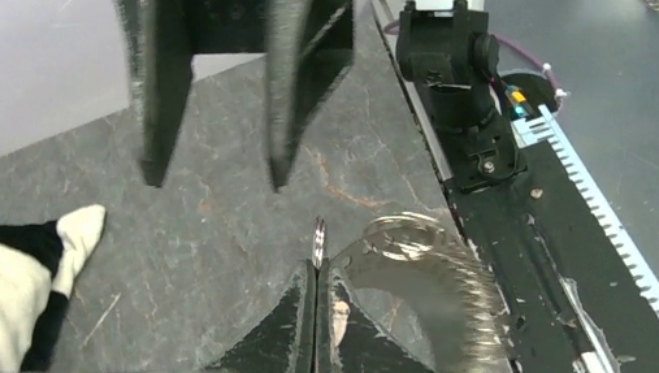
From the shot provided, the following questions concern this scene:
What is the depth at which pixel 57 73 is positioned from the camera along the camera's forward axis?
84.4cm

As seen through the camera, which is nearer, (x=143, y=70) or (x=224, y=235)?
(x=143, y=70)

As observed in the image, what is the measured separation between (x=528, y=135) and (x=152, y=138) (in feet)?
1.606

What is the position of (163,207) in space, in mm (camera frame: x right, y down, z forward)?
(-204, 26, 686)

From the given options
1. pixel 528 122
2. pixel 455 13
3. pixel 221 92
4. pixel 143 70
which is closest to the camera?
pixel 143 70

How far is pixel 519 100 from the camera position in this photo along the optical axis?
2.021ft

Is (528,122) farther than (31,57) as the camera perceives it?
No

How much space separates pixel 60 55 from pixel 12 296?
1.370 feet

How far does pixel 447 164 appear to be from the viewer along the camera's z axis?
586mm

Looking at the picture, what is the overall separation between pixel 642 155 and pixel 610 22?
202 millimetres

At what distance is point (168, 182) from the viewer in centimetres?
71.2

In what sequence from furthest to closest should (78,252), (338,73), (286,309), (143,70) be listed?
(78,252) > (338,73) > (143,70) > (286,309)

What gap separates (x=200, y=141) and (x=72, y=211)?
19.3 cm

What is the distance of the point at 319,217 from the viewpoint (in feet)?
1.960

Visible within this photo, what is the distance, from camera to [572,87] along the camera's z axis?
0.604 m

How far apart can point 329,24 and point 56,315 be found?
54.5 cm

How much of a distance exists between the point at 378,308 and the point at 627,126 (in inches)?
11.84

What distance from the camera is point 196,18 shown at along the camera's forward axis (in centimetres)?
21.6

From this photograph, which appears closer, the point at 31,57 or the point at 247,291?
the point at 247,291

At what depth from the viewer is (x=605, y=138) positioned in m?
0.550

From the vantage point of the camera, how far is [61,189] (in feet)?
2.540

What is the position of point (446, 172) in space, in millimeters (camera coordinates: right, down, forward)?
(121, -15, 586)

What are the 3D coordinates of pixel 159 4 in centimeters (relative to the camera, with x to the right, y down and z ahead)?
(-5.3, -5.6, 17.5)
